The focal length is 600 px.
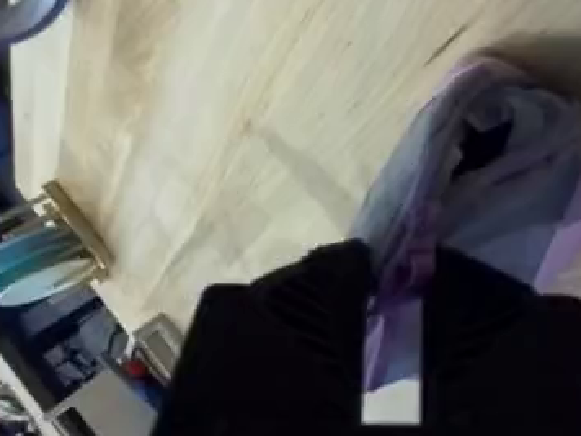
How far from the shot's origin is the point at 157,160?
525 millimetres

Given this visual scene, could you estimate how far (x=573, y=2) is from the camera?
0.627 feet

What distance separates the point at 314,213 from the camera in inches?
15.26

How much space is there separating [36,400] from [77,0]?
1683mm

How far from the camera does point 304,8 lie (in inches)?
11.61

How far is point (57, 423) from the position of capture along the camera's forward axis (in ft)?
2.590

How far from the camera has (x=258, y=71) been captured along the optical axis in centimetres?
35.1

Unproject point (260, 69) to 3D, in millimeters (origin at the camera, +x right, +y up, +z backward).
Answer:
(-16, 85, -348)

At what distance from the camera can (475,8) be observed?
222mm

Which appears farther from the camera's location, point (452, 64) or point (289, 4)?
point (289, 4)

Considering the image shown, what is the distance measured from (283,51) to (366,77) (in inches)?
2.32

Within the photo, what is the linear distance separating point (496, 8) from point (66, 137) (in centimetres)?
54.8

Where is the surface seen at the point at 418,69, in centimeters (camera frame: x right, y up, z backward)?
(5.7, 6.6, -25.9)

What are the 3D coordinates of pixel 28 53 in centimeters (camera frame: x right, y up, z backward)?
(-24.5, 15.7, -61.2)

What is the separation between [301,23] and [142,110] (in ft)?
0.740

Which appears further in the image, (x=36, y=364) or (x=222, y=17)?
(x=36, y=364)

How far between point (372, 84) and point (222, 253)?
279 millimetres

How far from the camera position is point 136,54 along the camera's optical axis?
1.484ft

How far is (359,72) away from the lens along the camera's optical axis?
0.288 metres

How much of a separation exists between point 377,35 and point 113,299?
720mm

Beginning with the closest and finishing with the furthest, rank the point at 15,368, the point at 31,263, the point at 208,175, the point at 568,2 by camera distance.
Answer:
the point at 568,2, the point at 208,175, the point at 31,263, the point at 15,368

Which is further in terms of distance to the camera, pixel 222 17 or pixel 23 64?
pixel 23 64

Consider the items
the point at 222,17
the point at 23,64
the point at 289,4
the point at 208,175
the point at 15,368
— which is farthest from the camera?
the point at 15,368
